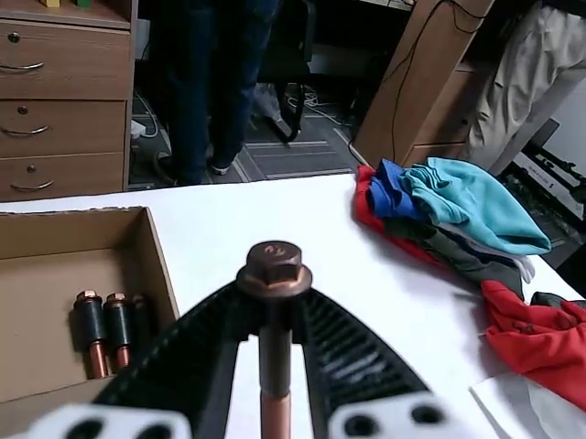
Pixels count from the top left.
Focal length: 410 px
Tell me the distance from the viewpoint to the copper bolt at column 273, row 267. I'd estimate 0.4ft.
I'd like the distance from the camera to the surface at column 159, row 125. 6.5ft from the camera.
Out of the surface at column 349, row 155 and the box at column 55, row 275, which is closer in? The box at column 55, row 275 sits closer.
Camera-to-surface at column 184, row 177 range? Maybe 5.5ft.
Does the surface at column 276, row 43 sit beyond the 4.5ft mark from the camera? (yes/no) yes
